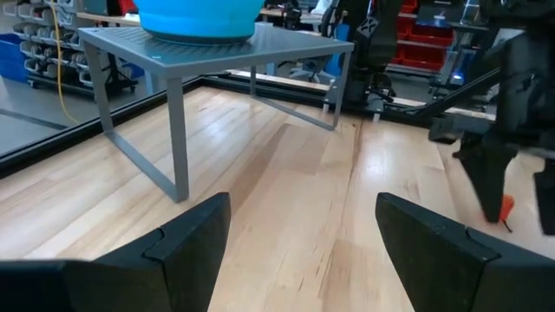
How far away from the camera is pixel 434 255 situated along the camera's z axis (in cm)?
7.2

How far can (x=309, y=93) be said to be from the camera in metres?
0.66

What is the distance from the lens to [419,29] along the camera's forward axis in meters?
3.52

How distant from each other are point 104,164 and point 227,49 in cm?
22.5

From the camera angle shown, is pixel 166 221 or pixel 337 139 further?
pixel 337 139

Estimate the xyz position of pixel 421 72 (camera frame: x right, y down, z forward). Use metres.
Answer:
(1.866, -1.134, 3.661)

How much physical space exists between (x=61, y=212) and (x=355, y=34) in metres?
0.54

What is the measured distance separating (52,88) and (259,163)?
332.6 cm

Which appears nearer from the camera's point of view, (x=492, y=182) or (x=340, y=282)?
(x=340, y=282)

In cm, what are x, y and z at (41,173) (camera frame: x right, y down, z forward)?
(-29.4, 1.9, 34.3)

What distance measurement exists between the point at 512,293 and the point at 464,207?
364 millimetres

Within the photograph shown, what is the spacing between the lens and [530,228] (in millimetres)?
333

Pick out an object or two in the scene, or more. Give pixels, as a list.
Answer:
- small orange-red fruit (505,208)

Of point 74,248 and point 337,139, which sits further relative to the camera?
point 337,139

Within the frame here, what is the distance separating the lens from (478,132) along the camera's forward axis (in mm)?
267

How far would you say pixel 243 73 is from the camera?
0.74 metres

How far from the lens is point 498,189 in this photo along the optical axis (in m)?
0.27

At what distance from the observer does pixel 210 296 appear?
86mm
